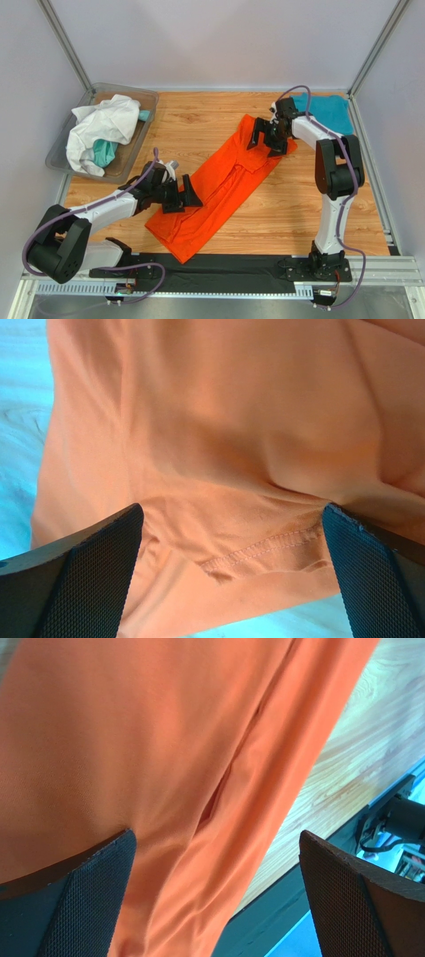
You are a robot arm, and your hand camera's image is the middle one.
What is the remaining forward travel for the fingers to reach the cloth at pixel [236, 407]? 27 mm
